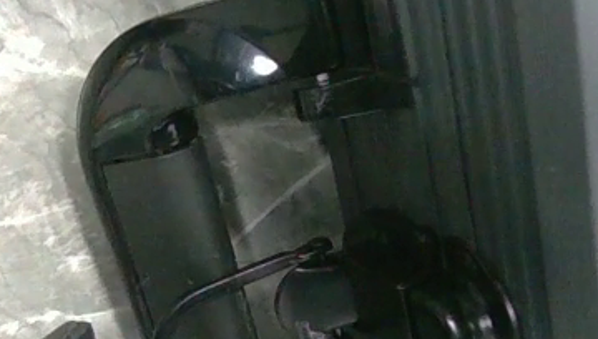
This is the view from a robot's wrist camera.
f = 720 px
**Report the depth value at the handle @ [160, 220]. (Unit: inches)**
5.9

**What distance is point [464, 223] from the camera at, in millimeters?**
136

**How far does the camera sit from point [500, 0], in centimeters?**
11.2

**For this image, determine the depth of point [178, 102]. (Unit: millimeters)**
142

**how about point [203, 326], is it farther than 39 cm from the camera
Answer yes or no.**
no

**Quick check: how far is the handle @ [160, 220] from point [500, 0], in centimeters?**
7.9

